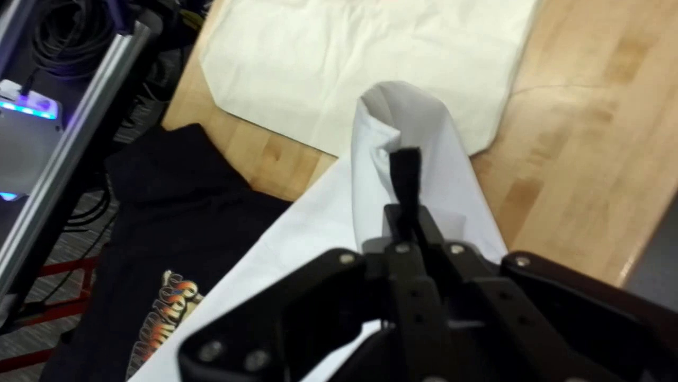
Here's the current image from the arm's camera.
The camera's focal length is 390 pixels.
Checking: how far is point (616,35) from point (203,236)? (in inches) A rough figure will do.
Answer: 20 inches
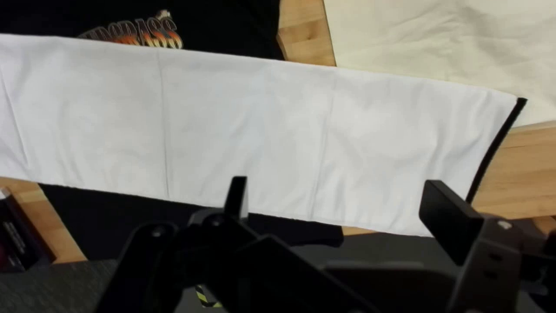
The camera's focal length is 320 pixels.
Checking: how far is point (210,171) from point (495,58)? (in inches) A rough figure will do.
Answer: 20 inches
